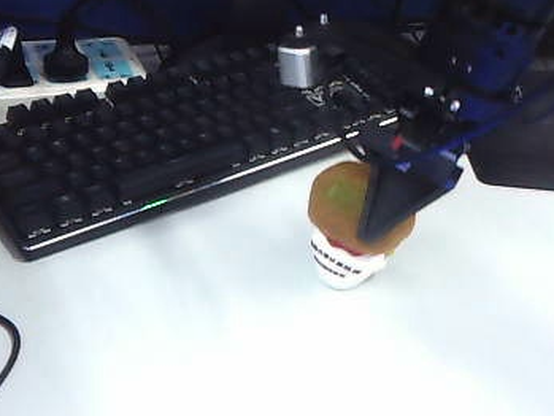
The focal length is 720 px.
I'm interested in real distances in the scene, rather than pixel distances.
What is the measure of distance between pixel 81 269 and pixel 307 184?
0.211m

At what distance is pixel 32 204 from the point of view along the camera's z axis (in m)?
0.497

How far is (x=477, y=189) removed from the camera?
65.4 cm

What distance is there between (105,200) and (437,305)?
0.830ft

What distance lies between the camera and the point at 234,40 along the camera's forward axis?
72.9cm

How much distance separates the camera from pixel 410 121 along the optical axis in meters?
0.391

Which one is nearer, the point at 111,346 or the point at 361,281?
the point at 111,346

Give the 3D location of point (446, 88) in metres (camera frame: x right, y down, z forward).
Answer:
(0.088, -0.062, 0.379)

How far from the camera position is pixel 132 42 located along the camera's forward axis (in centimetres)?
74.0

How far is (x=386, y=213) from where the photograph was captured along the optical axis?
1.389 ft

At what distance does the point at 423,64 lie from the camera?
38.8 centimetres

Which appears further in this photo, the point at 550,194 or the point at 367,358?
the point at 550,194

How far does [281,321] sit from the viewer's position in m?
0.493

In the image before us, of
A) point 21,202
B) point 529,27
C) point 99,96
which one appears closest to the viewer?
point 529,27

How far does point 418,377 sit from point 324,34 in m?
0.229

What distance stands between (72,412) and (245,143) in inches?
10.24

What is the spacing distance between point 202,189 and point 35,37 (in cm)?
24.4

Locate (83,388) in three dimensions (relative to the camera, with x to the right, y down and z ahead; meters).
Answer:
(-0.115, 0.107, 0.426)

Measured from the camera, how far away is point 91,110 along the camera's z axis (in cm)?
58.7

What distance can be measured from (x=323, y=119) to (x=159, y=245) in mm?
194

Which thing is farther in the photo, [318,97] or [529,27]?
[318,97]

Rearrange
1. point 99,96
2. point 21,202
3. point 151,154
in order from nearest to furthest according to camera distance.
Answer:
point 21,202 → point 151,154 → point 99,96

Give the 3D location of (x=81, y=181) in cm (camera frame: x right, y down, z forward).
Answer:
(-14.2, -1.9, 51.9)
